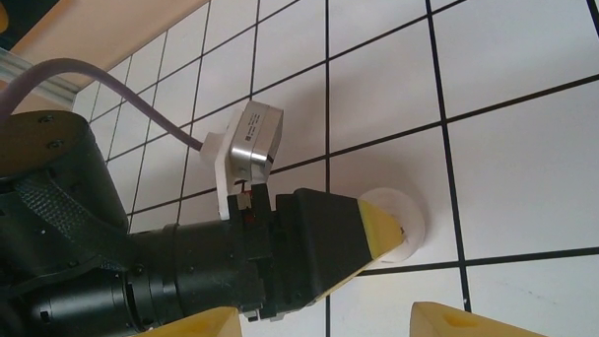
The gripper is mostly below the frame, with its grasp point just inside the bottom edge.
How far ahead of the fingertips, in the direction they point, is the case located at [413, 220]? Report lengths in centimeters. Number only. 15.0
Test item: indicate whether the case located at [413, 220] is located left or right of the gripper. right
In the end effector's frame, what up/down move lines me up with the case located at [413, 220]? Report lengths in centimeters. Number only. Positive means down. 6.4
